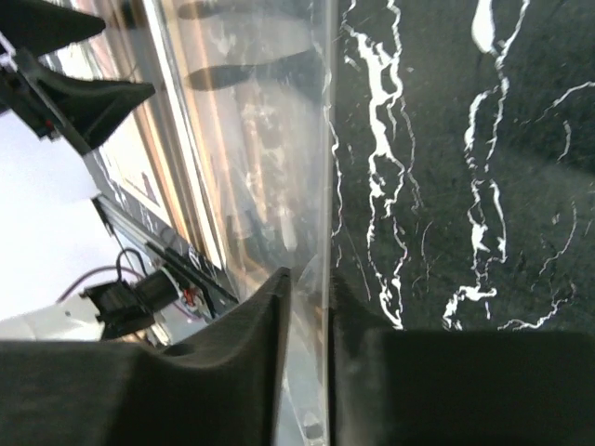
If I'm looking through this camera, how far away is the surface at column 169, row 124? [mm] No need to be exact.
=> 402
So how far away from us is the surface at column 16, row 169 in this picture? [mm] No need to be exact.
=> 772
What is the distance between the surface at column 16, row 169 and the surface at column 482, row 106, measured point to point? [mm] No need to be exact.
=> 850
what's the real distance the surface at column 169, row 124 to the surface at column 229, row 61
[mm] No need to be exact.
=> 144
